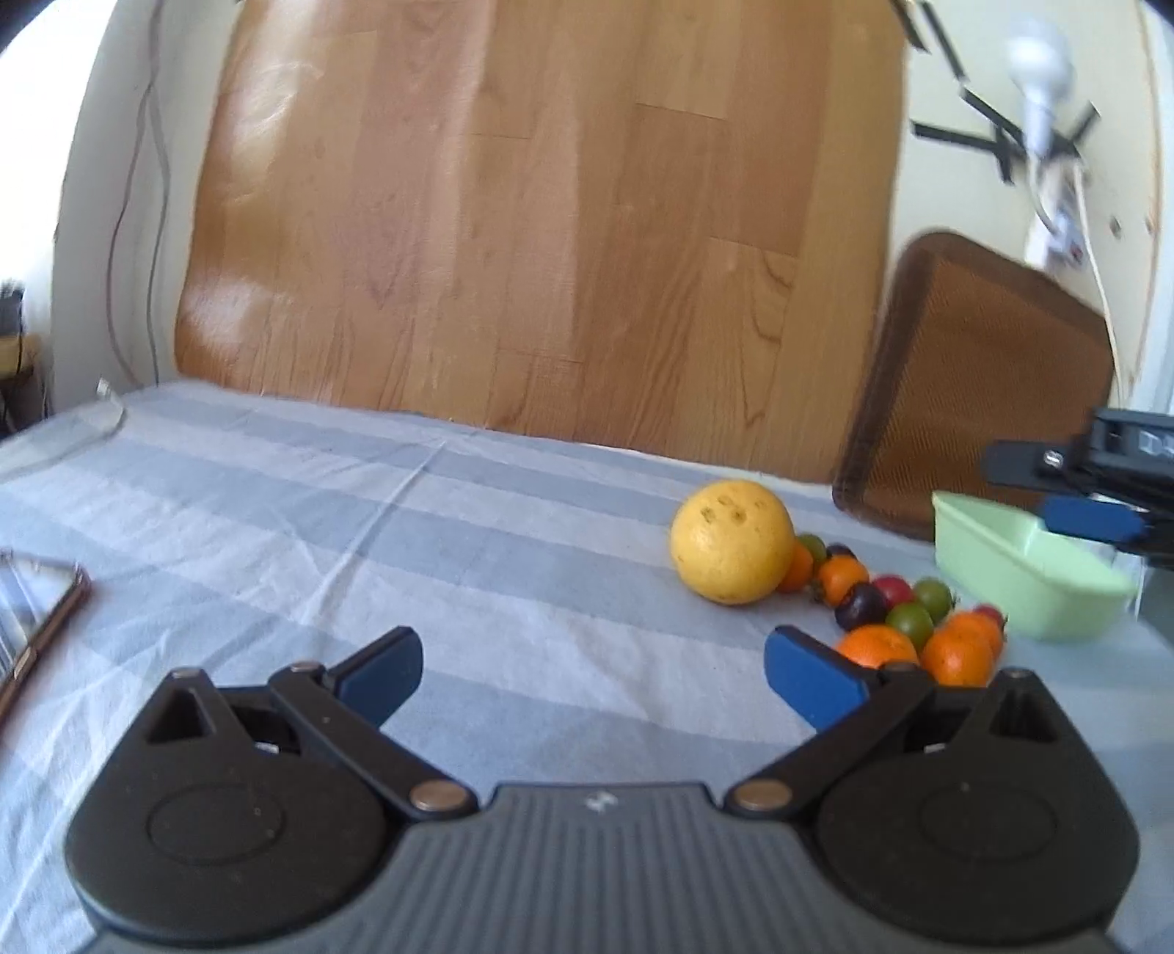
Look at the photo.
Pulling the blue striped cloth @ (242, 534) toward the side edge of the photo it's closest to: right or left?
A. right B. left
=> B
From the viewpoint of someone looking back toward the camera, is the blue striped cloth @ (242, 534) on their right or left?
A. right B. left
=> A
